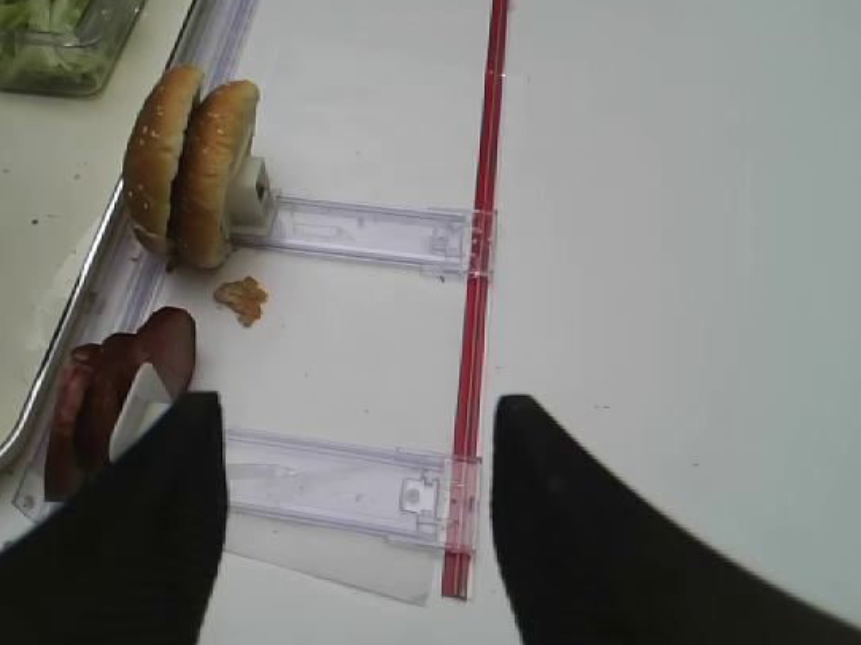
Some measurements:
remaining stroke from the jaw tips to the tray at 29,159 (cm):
30.8
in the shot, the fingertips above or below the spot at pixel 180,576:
above
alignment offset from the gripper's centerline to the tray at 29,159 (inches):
left 6.9 / down 1.6
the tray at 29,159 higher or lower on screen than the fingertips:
higher
